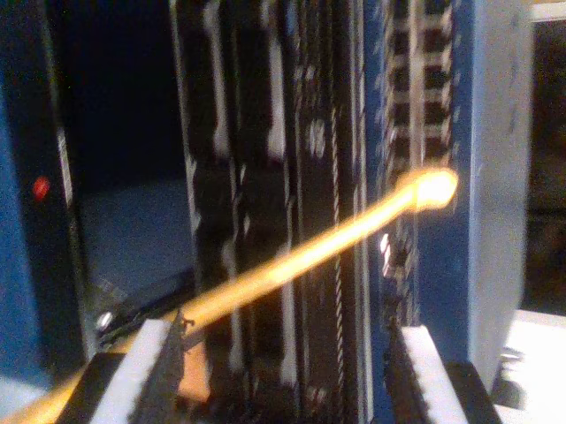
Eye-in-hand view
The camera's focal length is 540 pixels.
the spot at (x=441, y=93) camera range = 22 centimeters.
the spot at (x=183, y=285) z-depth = 45 centimeters.
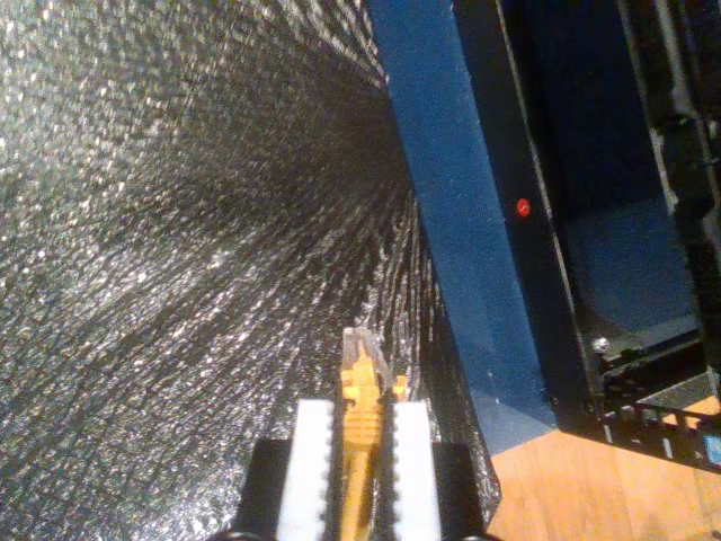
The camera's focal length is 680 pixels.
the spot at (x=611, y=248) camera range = 45 centimeters.
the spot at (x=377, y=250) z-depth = 37 centimeters.
